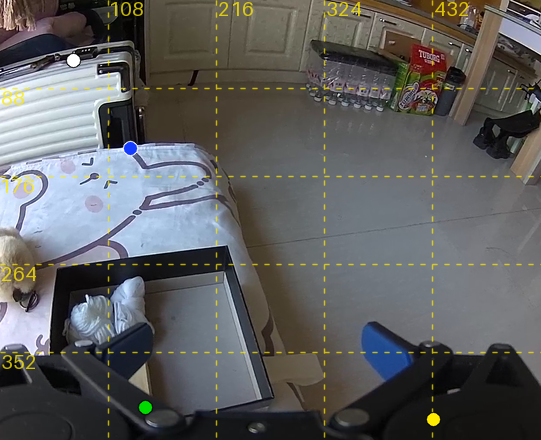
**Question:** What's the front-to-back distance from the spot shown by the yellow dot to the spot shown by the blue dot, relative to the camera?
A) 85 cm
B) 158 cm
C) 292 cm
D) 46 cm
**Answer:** D)

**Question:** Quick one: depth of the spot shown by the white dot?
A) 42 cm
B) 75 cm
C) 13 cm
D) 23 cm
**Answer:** A)

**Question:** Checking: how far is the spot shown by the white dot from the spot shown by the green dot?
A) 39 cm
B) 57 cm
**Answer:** B)

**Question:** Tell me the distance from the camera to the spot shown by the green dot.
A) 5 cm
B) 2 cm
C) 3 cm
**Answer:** A)

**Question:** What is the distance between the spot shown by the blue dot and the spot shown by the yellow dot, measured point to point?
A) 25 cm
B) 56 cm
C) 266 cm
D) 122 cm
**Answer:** B)

